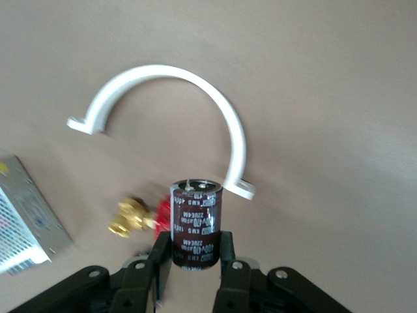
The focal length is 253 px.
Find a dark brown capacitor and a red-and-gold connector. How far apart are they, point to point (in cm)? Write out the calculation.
Dark brown capacitor: at (195, 225), depth ≈ 13.9 cm
Red-and-gold connector: at (140, 215), depth ≈ 26.2 cm
Difference across the image ≈ 6.8 cm
Depth difference = 26.2 - 13.9 = 12.3 cm
Distance = √(difference across the image² + depth difference²) = √(6.8² + 12.3²) = 14.1 cm
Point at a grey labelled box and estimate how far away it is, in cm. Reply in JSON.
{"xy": [23, 215], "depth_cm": 27.9}
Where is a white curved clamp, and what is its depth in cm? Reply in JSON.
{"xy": [178, 73], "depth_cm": 22.9}
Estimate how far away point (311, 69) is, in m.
0.230
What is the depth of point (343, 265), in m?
0.267
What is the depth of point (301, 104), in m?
0.238
